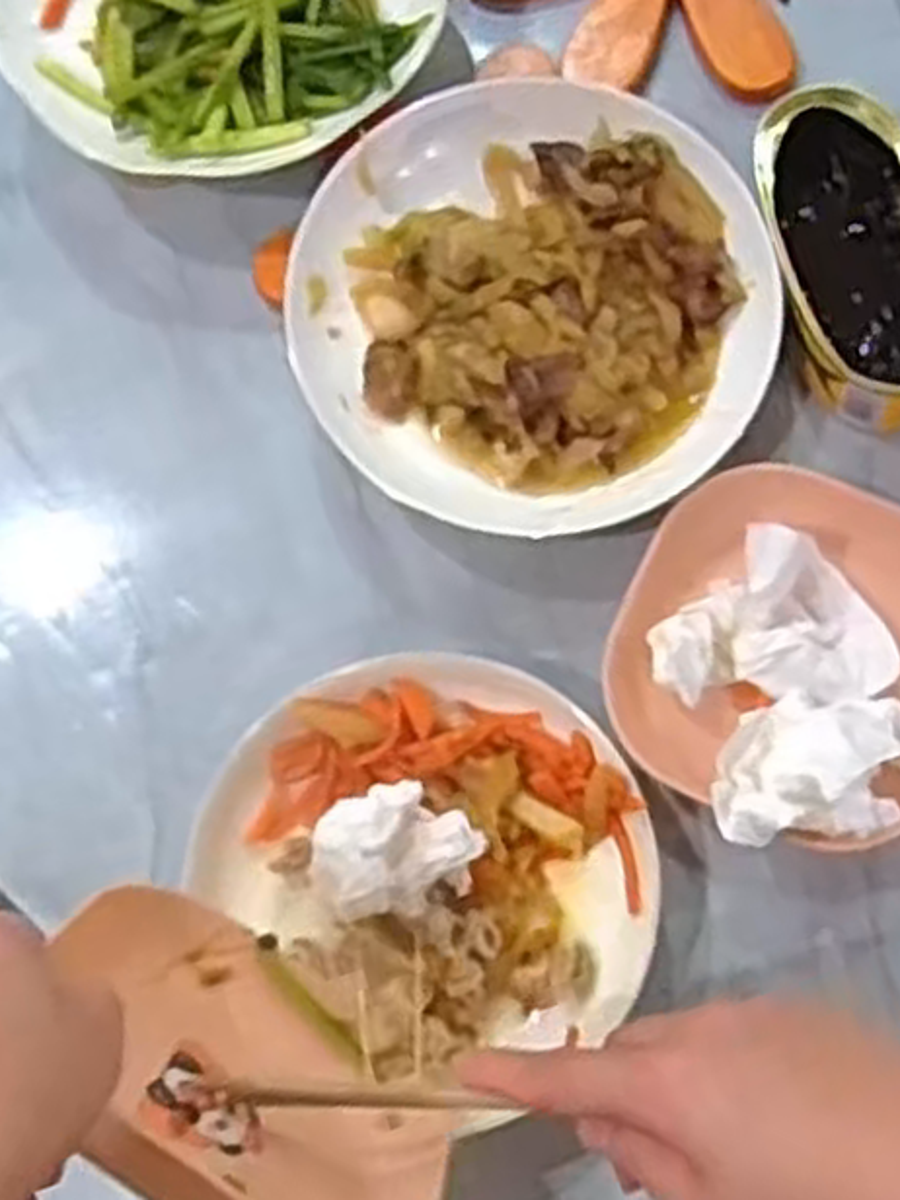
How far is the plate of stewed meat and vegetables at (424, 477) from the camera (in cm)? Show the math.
Opposite edges: (284, 307), (784, 307)
Real size ≈ 21.5 cm
Size in pixels = 784 - 284 = 500 px
Focal length ≈ 1440 px
Depth = focal length · real size / size in pixels = 1440 · 21.5 / 500 = 61.9 cm
